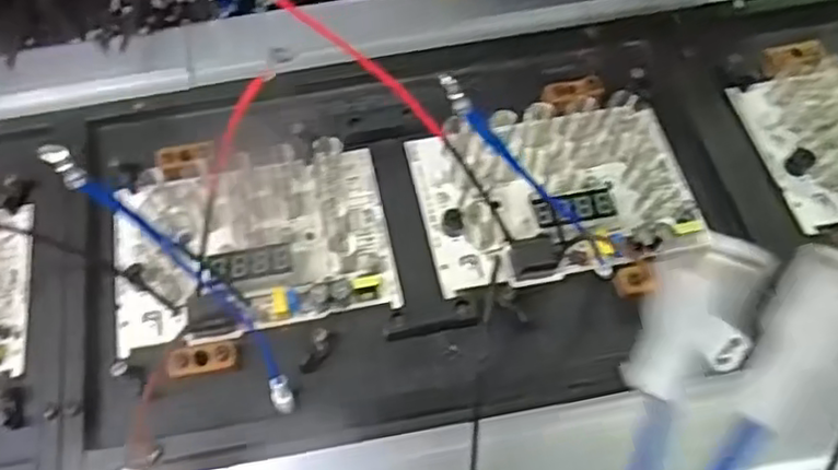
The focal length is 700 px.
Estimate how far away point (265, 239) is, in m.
0.336
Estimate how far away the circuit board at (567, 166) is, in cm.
35.2
